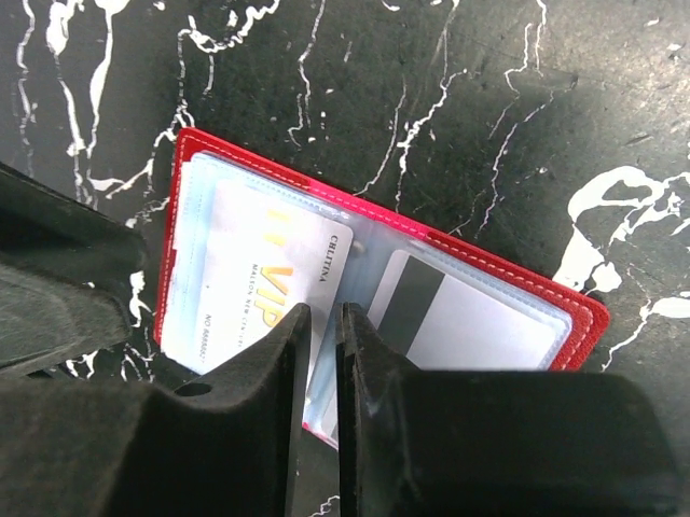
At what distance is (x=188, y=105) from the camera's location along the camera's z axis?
6.30 inches

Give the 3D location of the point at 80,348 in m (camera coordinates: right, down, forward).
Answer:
(-0.068, 0.022, 0.107)

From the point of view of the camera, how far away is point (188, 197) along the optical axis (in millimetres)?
163

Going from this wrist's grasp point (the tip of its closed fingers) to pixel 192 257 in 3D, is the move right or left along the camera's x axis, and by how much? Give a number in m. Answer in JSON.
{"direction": "left", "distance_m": 0.054}

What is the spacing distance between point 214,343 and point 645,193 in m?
0.16

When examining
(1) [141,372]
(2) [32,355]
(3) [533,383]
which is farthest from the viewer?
(1) [141,372]

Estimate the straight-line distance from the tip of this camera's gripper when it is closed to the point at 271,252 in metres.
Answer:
0.03

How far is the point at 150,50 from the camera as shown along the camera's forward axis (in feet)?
0.52

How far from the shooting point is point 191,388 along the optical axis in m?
0.07

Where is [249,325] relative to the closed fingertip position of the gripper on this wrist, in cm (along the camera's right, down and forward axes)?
(-3.0, 0.8, 1.8)

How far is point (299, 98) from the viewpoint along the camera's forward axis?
0.14 m

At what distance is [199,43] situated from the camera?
5.90 inches

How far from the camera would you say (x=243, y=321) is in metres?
0.17

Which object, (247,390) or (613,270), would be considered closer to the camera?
(247,390)

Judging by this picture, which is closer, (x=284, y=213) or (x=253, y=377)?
(x=253, y=377)

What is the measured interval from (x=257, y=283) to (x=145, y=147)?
0.08 m

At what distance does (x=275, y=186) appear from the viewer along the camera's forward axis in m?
0.15

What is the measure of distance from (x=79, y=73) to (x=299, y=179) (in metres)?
0.11

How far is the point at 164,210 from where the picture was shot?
0.593 ft

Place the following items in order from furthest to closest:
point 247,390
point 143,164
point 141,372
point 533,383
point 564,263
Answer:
point 141,372
point 143,164
point 564,263
point 247,390
point 533,383

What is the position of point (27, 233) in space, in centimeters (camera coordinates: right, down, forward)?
(-10.8, -1.0, 14.2)

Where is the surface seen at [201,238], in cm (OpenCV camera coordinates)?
(-5.7, -0.9, 16.6)

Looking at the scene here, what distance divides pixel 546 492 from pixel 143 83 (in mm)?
186

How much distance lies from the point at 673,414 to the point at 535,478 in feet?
0.43

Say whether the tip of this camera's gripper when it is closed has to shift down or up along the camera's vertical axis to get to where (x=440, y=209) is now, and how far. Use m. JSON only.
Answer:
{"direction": "up", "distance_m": 0.034}

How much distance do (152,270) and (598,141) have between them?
181mm
